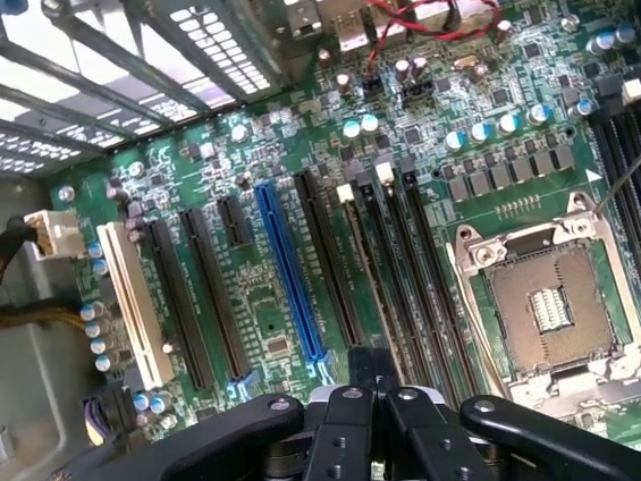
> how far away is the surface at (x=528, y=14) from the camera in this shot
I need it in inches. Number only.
8.2
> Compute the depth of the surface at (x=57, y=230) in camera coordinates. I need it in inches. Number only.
8.7
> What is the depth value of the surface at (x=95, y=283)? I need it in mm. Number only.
242
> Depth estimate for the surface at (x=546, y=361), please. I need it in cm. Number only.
21.2
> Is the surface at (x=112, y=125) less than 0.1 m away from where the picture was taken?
Nope
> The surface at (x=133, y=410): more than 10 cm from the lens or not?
Yep
